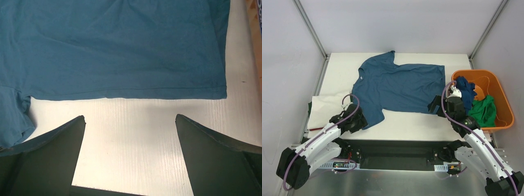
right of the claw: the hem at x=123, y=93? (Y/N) N.
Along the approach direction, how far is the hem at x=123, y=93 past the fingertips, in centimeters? 11.2 centimeters.
